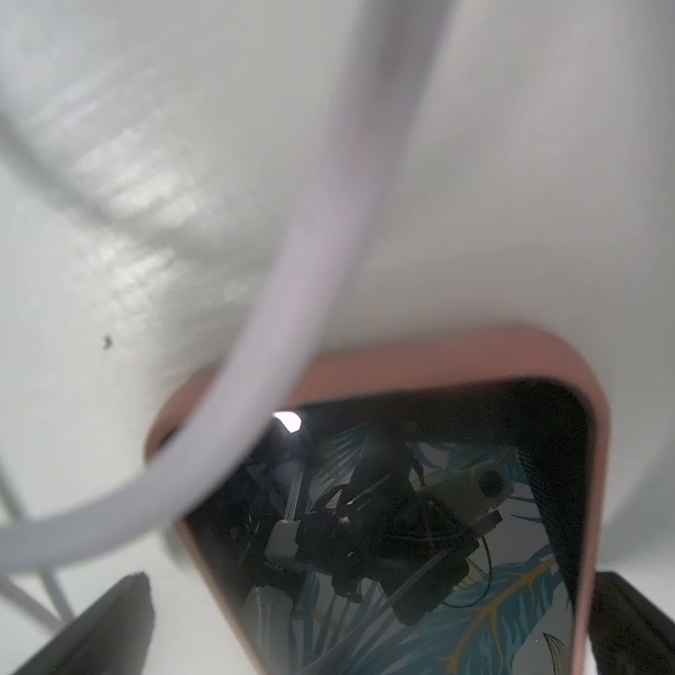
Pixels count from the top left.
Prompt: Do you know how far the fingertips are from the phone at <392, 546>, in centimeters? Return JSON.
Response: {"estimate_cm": 2.1}

